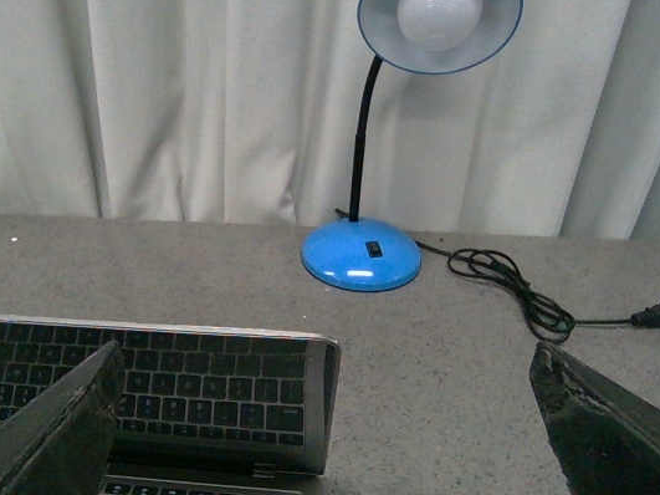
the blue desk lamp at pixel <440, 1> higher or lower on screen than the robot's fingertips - Higher.
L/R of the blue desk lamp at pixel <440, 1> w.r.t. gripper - Right.
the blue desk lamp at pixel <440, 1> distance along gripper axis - 30.7 cm.
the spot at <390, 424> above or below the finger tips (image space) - Below.
